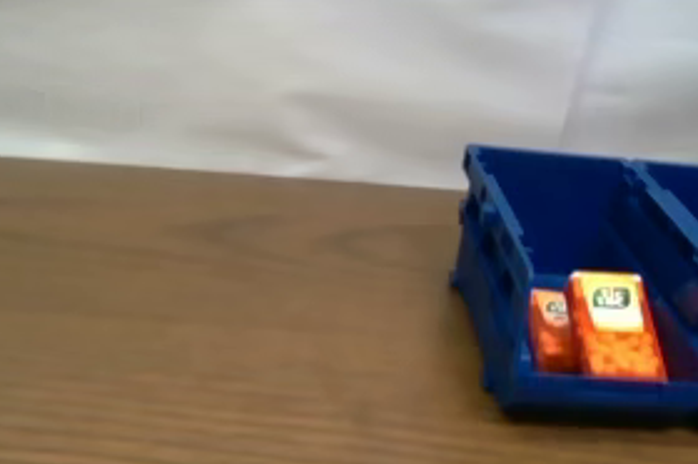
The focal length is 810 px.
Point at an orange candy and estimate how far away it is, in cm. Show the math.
Position in the image: (614, 330)
Opposite edges: (578, 337), (650, 318)
Size in the image = √((650 - 578)² + (337 - 318)²) = 74 px
Real size ≈ 3.7 cm
Distance = focal length × real size / size in the image = 810 × 3.7 / 74 = 40.5 cm
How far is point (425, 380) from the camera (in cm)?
41.1
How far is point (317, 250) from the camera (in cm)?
51.7
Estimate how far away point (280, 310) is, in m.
0.45
